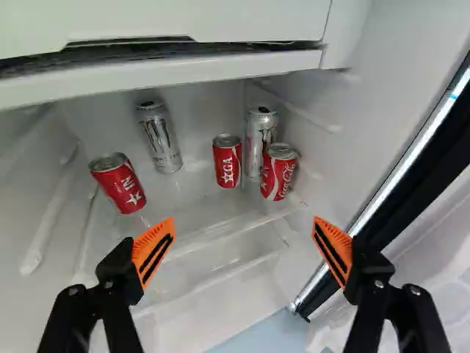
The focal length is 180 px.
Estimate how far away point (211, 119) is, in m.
0.44
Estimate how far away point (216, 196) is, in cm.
57.2
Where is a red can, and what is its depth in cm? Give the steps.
Pixel: (120, 186)
Endpoints: (104, 155), (132, 212)
Span in the image = sqrt((132 - 104)^2 + (212 - 155)^2) = 64 px
Actual span: about 10.8 cm
Depth = focal length * actual span / span in the image = 180 * 10.8 / 64 = 30.4 cm
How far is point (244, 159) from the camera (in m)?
0.38
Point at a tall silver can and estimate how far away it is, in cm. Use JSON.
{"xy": [160, 139], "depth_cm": 35.5}
